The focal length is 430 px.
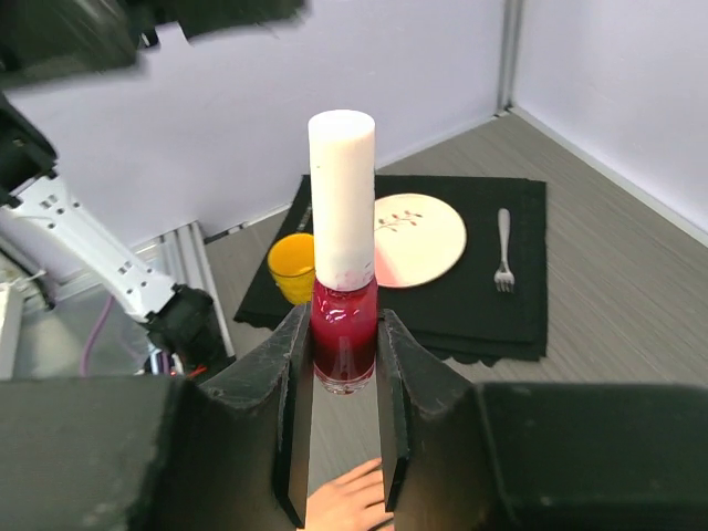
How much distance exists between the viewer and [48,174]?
454 millimetres

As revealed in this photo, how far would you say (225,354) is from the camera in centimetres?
65.3

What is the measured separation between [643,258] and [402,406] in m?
0.704

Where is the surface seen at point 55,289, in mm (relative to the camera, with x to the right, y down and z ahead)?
(-564, 46, 807)

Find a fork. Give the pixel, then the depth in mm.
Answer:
(503, 249), 684 mm

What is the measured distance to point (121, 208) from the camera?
31.24 inches

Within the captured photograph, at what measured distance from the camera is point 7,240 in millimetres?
735

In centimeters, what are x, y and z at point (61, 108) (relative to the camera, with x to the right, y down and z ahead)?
(-44.5, -23.6, 64.8)

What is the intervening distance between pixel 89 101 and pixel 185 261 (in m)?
0.301

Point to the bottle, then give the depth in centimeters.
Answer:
(344, 333), 12.0 centimeters

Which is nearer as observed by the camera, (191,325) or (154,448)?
(154,448)

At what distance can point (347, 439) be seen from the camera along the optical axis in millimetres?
552

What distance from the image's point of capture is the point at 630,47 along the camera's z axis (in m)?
0.659

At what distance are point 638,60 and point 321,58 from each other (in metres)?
0.505

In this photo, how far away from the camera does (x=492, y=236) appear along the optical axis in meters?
0.707

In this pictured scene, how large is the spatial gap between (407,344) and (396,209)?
68.7 cm

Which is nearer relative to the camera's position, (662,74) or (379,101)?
(662,74)

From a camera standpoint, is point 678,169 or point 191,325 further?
point 678,169

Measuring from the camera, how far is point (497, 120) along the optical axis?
91.8 centimetres
